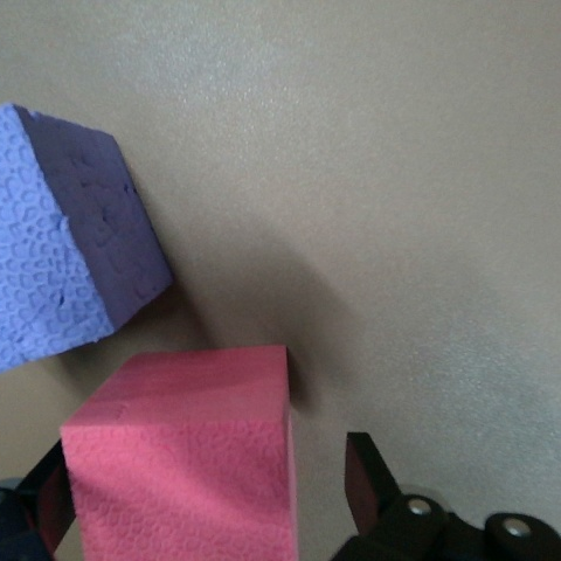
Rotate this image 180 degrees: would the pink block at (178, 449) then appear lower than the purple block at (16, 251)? No.
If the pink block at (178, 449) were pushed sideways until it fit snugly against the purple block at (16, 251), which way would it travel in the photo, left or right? Left.
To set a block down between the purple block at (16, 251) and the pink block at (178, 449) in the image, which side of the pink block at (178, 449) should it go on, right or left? Left.
